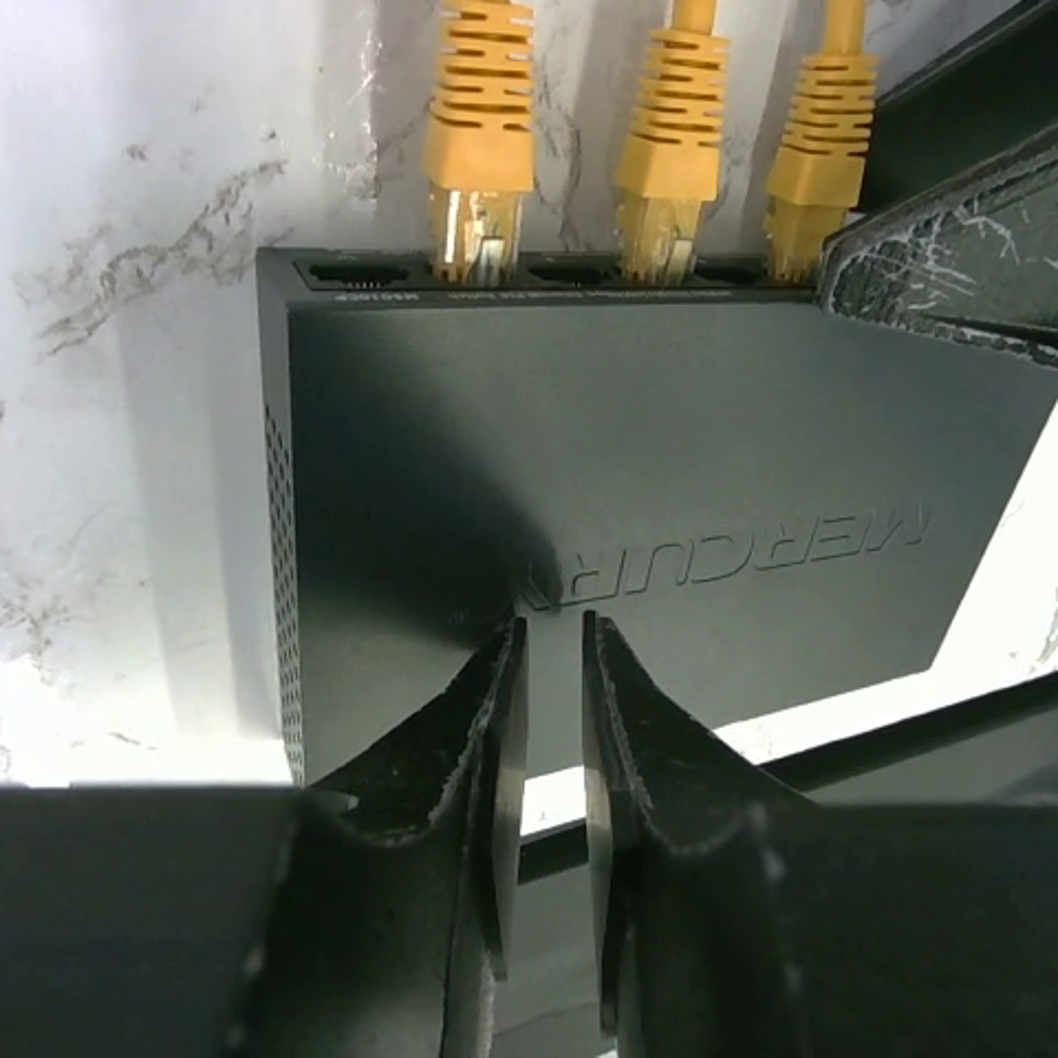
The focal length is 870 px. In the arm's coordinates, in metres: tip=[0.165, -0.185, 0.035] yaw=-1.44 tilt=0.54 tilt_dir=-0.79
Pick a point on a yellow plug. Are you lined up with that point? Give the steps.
Yellow plug: at (481, 111)
Where the gripper would land: (538, 625)
Error right in the picture ≈ -0.004 m
Error up in the picture ≈ 0.081 m
Picture right, in the arm's axes = (cos(yaw), sin(yaw)) = (cos(-1.44), sin(-1.44)) = (0.130, -0.991)
Picture up, in the arm's axes = (-sin(yaw), cos(yaw)) = (0.991, 0.130)
Move = error right × picture right + error up × picture up = -0.004 × (0.130, -0.991) + 0.081 × (0.991, 0.130) = (0.080, 0.014) m
Goal = tip + move = (0.165, -0.185) + (0.080, 0.014) = (0.245, -0.171) m
Length of the move = √(0.080² + 0.014²) = 0.081 m
Lined up (within 0.02 m)? 0.081 ≥ 0.02, so no
